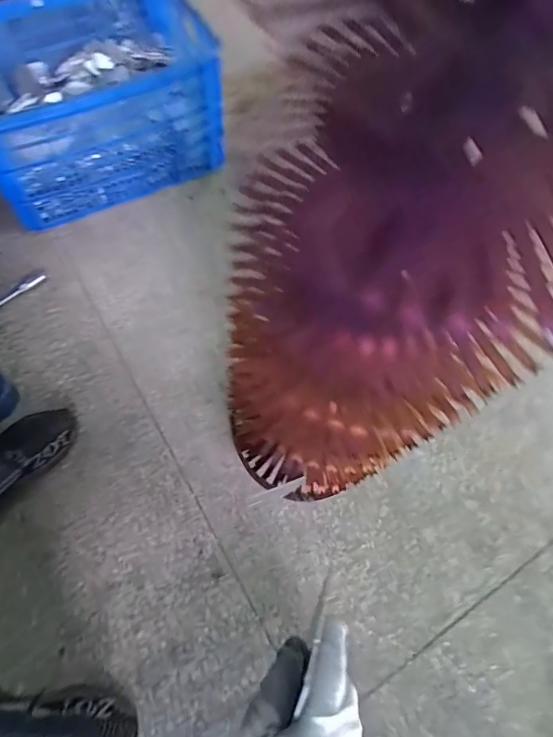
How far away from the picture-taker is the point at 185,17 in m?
0.97

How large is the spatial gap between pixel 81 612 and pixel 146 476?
200 millimetres

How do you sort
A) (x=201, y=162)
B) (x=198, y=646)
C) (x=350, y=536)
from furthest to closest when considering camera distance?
(x=201, y=162), (x=350, y=536), (x=198, y=646)

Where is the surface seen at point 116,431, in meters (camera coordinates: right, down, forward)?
(-0.272, 0.105, 0.715)

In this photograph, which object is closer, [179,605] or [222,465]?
[179,605]

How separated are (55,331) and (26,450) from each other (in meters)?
0.24

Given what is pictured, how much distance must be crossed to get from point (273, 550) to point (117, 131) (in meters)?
0.78

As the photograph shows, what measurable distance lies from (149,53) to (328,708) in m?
1.13

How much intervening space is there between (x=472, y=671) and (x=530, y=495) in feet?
0.88

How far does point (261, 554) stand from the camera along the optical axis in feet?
2.19

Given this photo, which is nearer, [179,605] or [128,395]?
[179,605]

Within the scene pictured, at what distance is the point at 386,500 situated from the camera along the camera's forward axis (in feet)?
2.34

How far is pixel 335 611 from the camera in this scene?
25.60 inches

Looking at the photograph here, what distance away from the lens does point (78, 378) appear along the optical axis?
74.3 centimetres

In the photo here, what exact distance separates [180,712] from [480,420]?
0.63 metres

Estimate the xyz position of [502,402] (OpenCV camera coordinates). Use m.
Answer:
(0.392, 0.057, 0.808)

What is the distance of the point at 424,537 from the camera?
0.70 metres

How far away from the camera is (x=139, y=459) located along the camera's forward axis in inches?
27.59

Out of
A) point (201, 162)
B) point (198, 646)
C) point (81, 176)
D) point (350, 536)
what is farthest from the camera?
point (201, 162)

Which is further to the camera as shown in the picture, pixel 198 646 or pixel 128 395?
pixel 128 395

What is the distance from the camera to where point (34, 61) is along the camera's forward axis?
0.85 m

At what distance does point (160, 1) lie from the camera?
90.2cm

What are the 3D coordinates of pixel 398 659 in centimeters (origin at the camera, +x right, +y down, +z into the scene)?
(16.1, 39.3, 63.3)
